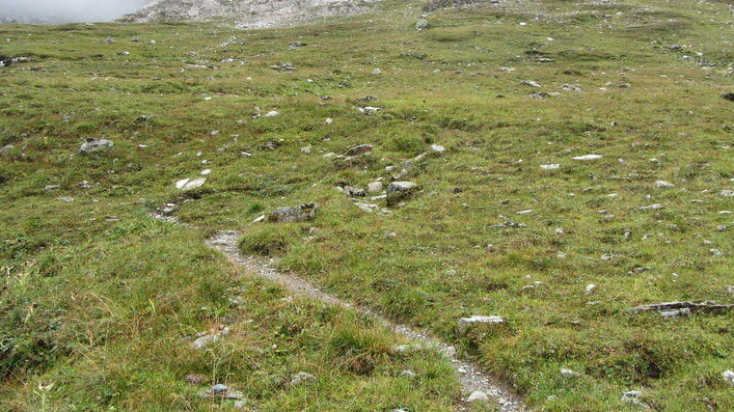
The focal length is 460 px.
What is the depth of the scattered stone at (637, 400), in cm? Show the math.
Opposite edges: (621, 397), (649, 406)
Actual span: about 41.1 cm
Span in the image = sqrt((649 - 621)^2 + (406 - 397)^2) = 29 px
Depth = focal length * actual span / span in the image = 460 * 41.1 / 29 = 651.9 cm
